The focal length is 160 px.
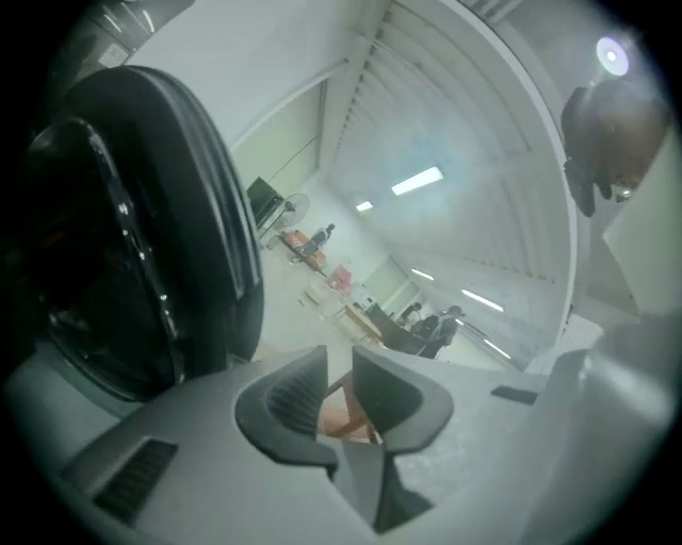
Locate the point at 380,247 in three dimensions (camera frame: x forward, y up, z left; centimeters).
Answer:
(649.9, 88.5, -171.5)

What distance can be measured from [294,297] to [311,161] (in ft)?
11.894

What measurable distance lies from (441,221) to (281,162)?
11.098 feet

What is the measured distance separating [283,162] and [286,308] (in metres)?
2.763

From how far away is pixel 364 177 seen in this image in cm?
377.1

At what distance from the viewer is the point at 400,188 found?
2.561 metres

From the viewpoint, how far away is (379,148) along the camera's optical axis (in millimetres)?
2502

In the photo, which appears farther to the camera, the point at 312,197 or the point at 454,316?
the point at 312,197

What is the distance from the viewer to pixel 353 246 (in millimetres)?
6271

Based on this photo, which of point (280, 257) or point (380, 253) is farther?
point (380, 253)

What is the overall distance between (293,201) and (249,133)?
6.383ft

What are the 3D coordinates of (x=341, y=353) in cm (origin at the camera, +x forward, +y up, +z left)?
(229.1, -130.3, -3.3)

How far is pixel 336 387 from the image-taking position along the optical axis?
3.046 feet

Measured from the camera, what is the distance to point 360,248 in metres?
6.335

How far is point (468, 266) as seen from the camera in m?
3.210

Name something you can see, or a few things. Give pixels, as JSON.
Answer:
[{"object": "dark glass porthole", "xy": [128, 234]}]

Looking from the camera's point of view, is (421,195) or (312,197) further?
(312,197)

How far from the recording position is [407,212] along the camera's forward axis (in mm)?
3612
